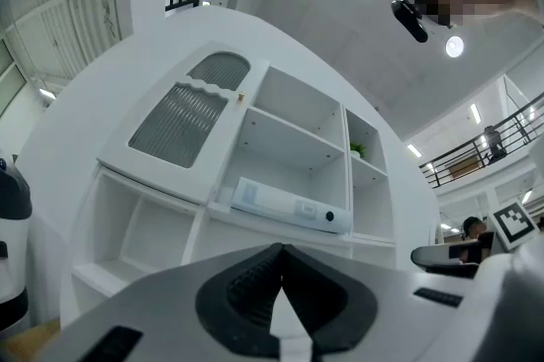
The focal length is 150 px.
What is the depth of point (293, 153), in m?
0.612
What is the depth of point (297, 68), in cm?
116.8
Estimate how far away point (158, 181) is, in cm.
26.2
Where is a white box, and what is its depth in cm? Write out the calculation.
Location: (287, 208)
Edges: (288, 223), (296, 195)
Size in the image = sqrt((296 - 288)**2 + (223 - 195)**2) = 29 px
Actual size ~ 6.5 cm
Distance from the camera = focal length * actual size / size in the image = 150 * 6.5 / 29 = 33.6 cm
